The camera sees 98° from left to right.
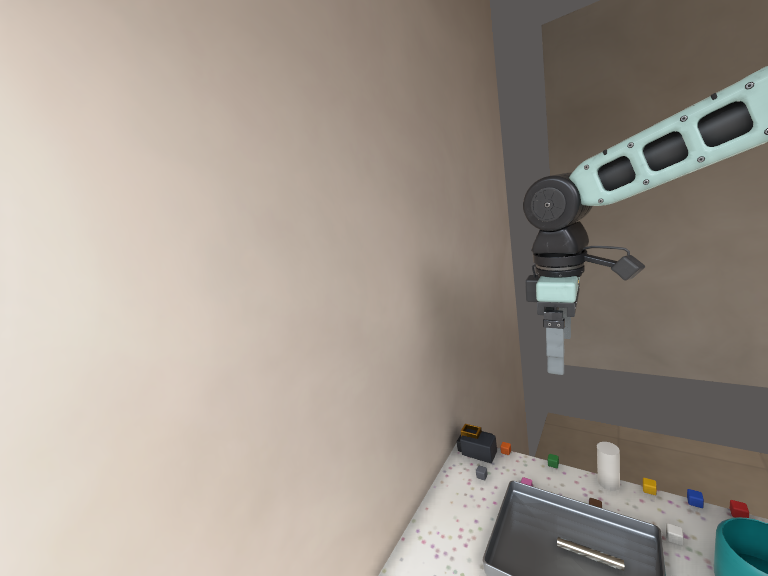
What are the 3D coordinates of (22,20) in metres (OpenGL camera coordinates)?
(-0.280, 0.207, -0.260)

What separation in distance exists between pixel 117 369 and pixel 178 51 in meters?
0.327

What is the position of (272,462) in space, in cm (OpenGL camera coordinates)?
(-14.7, -23.0, -44.2)

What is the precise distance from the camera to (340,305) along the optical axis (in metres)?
0.550

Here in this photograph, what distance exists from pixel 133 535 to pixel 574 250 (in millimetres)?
579

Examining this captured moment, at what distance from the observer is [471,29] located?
41.04 inches

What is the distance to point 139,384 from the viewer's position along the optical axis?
0.321 meters

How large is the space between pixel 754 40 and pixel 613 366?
2130 mm

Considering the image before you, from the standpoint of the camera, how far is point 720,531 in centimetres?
52.7

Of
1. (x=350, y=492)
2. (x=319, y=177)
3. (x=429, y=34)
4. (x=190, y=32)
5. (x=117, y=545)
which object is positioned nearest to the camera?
(x=117, y=545)

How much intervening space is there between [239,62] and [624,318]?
2927 mm

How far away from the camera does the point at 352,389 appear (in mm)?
573

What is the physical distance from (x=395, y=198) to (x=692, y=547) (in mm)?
823

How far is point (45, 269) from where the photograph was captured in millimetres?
269

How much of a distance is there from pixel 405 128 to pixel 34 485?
0.747 m

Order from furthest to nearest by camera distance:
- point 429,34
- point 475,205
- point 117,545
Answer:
1. point 475,205
2. point 429,34
3. point 117,545

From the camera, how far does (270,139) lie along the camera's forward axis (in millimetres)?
443

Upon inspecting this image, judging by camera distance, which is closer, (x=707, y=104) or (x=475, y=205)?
(x=707, y=104)

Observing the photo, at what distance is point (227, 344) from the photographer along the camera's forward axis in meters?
0.393

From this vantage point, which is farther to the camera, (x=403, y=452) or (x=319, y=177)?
(x=403, y=452)

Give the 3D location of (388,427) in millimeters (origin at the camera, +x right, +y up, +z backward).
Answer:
(9, -275, -660)

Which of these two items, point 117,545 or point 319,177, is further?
point 319,177

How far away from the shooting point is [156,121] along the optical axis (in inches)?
13.16
